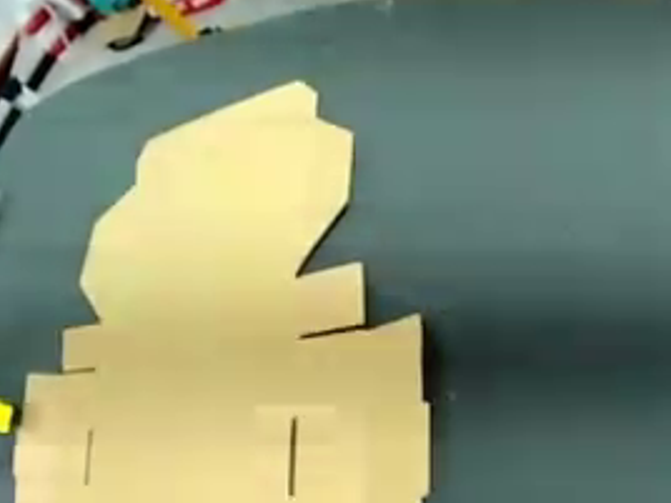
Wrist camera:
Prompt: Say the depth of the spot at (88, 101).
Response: 25.2in.

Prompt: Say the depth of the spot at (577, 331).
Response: It's roughly 9.3in from the lens.

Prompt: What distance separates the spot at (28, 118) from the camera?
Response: Close to 30.0in.

